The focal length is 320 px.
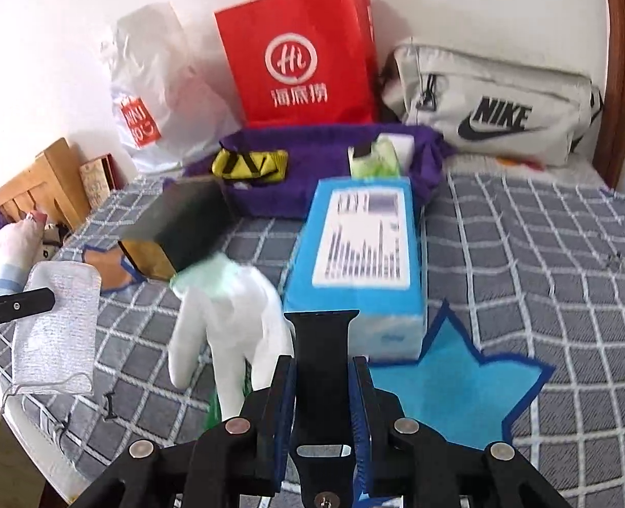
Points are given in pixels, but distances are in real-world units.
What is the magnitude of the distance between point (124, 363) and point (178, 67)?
459 millimetres

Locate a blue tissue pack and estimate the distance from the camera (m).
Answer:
(366, 263), 0.209 m

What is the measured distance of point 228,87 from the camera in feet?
1.91

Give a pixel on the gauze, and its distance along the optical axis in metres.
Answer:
[56, 331], 0.185 metres

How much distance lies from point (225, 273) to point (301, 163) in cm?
23.4

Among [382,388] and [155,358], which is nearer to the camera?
[382,388]

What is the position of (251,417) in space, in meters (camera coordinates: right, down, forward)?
(-0.017, 0.044, 0.077)

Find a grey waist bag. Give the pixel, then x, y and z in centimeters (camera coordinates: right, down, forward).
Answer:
(495, 110), at (26.0, -21.5, 36.9)

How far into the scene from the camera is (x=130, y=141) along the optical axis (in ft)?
1.71

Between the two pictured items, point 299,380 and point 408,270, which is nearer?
point 299,380

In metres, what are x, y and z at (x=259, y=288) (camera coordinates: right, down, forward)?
(-0.042, 0.027, 0.250)

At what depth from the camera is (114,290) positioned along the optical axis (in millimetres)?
330

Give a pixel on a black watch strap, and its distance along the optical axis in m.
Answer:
(324, 341), 0.116 m

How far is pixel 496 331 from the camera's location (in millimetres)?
205

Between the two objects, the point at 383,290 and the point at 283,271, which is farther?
the point at 283,271

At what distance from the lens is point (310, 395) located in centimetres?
10.4

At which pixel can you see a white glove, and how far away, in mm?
(233, 325), 242 mm

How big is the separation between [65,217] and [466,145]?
1.30 metres

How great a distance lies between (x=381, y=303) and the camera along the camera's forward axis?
0.18m

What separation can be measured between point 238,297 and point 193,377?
0.08 metres

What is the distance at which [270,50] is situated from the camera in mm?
425

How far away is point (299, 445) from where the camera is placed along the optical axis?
0.311 ft
